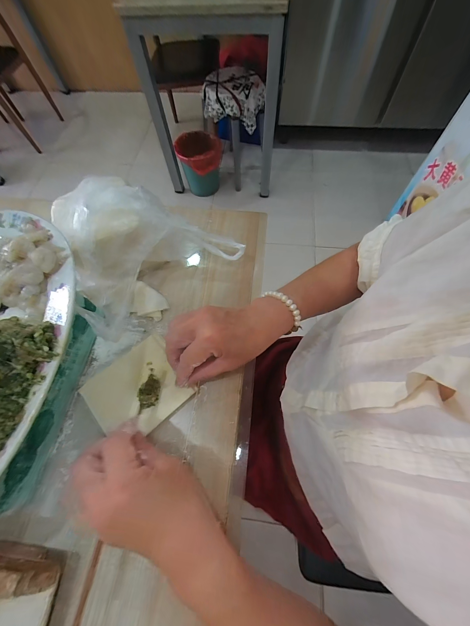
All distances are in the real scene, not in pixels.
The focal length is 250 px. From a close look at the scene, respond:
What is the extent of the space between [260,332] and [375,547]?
0.619ft

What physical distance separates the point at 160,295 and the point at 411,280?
28.8 cm

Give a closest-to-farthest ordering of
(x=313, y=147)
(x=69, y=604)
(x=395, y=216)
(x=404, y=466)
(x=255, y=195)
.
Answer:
(x=404, y=466), (x=69, y=604), (x=395, y=216), (x=255, y=195), (x=313, y=147)

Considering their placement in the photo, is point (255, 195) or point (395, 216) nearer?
point (395, 216)

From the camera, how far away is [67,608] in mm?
220

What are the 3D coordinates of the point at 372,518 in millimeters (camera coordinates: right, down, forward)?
(104, 156, 186)

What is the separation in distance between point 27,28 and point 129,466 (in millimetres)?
2828

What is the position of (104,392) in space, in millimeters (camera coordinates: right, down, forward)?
(-153, 94, 288)

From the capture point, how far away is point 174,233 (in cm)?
32.3

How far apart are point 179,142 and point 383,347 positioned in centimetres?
143.4

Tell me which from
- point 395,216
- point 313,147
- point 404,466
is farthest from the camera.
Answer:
point 313,147

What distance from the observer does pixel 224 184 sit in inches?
57.22

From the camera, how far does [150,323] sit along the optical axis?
1.091 feet

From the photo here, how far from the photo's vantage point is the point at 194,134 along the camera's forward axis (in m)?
1.230

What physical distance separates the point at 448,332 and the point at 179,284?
0.301 metres

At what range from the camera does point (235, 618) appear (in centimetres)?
17.1

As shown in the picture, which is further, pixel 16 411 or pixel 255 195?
pixel 255 195

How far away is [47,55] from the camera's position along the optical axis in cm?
181.0

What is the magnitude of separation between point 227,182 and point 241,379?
1.443 m

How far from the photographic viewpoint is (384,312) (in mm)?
234

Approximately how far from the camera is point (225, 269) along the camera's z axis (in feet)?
1.198

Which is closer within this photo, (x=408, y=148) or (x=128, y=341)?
(x=128, y=341)

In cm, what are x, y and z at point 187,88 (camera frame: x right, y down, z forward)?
(-29.8, -141.1, 154.3)
